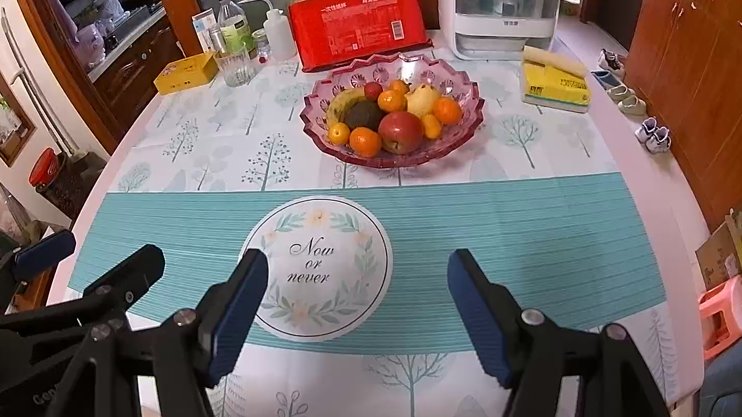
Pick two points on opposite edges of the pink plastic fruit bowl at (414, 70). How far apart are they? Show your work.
True size ≈ 27.2 cm
Edges: (300, 113), (481, 109)
Apparent size = √((481 - 300)² + (113 - 109)²) = 181 px
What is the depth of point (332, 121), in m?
0.470
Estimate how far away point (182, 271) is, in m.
0.392
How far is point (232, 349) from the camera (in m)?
0.073
